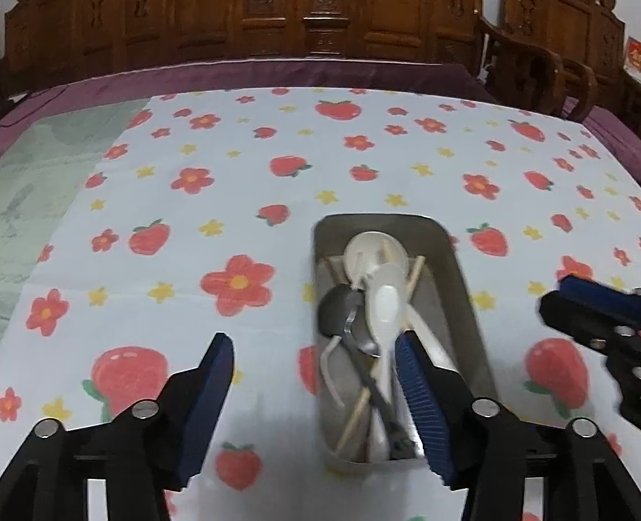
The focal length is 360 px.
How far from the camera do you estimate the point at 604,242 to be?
1.266ft

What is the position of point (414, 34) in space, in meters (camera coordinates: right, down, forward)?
(0.349, -0.821, 1.073)

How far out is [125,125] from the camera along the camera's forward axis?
1.785 ft

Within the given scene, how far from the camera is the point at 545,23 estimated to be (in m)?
0.992

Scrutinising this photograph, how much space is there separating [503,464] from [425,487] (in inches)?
7.68

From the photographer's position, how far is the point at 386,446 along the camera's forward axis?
23.1 cm

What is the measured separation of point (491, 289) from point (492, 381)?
138 millimetres

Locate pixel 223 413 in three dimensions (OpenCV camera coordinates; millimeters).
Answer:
(-73, 116, 244)

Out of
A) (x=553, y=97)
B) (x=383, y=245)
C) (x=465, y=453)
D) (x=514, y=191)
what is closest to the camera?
(x=465, y=453)

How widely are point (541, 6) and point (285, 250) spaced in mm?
1500

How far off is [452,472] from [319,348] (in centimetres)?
22.0

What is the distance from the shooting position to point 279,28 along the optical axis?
1.066m

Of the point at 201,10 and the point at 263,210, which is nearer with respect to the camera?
the point at 263,210

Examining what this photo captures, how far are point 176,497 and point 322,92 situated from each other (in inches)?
26.05

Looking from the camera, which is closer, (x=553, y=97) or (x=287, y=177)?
(x=287, y=177)

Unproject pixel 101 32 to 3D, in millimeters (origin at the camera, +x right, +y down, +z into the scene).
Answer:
(-883, -914, 1005)

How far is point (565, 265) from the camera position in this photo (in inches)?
13.93

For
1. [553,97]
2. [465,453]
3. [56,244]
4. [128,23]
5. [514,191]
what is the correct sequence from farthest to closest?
1. [128,23]
2. [553,97]
3. [514,191]
4. [56,244]
5. [465,453]

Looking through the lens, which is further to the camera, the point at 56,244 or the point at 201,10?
the point at 201,10

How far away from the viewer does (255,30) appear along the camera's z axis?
1068 millimetres

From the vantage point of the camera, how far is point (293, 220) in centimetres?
38.4

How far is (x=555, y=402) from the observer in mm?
247

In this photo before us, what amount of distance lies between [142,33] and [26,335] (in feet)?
4.210
